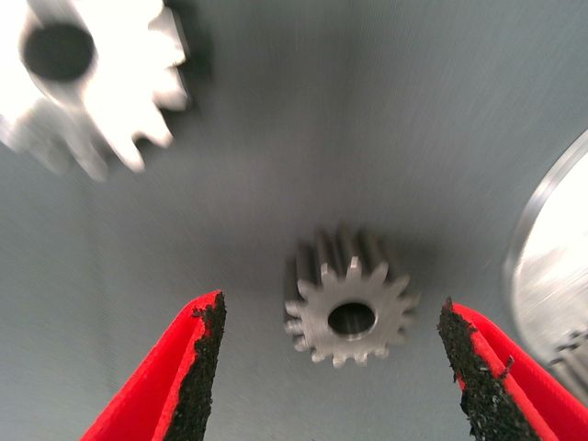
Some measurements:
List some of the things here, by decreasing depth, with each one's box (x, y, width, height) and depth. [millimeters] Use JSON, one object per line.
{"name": "round metal part", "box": [505, 131, 83, 233], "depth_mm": 134}
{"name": "small metal gear", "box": [285, 226, 134, 142], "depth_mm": 112}
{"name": "silver metal gear", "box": [0, 0, 188, 180], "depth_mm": 73}

